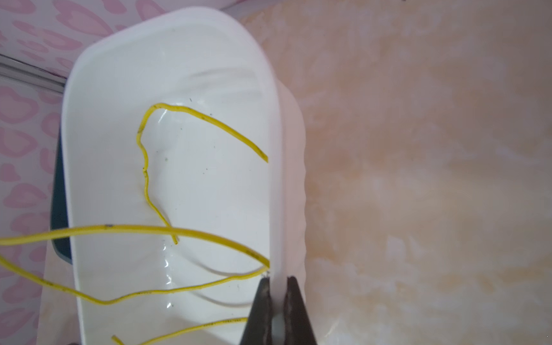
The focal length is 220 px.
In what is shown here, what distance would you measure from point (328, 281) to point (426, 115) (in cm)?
14.1

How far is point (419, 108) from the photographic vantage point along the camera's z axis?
0.156 m

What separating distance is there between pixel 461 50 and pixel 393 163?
0.084 meters

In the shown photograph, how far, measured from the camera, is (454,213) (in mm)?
143

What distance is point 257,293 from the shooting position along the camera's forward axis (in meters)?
0.084

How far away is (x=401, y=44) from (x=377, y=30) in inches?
0.90

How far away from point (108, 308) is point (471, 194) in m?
0.271

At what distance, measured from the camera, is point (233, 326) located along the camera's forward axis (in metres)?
0.195

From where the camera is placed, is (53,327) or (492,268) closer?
(492,268)

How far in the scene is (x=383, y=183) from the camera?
165mm

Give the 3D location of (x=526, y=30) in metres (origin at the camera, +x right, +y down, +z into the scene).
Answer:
(0.156, -0.083, 0.132)

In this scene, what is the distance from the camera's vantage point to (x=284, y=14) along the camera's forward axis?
0.215 m

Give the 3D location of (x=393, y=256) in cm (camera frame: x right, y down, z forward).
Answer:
(8.6, 5.7, 15.9)

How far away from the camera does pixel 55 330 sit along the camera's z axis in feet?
1.346

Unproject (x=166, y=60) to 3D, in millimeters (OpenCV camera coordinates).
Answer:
(-65, -62, 126)

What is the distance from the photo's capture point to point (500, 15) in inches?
5.44

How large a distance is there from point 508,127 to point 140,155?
0.855 ft

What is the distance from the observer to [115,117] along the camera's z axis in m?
0.155

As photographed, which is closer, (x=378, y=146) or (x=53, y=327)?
(x=378, y=146)

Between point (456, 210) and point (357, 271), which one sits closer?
point (456, 210)

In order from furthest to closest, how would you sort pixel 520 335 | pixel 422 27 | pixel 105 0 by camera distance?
1. pixel 105 0
2. pixel 422 27
3. pixel 520 335

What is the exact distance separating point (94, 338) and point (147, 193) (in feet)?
0.341

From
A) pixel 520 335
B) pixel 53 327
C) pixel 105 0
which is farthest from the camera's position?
pixel 53 327
